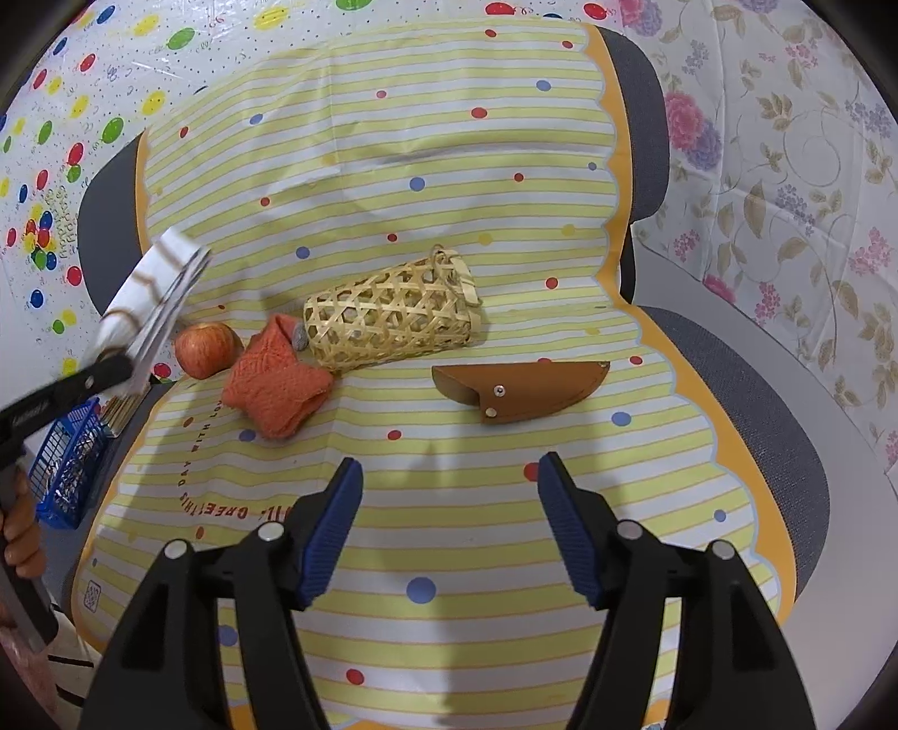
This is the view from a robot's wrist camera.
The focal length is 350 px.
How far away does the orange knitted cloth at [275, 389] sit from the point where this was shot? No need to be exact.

9 inches

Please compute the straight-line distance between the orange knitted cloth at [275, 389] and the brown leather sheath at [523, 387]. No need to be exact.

7 inches

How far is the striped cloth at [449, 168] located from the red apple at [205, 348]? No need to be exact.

13 inches

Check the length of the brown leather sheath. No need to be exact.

5 inches

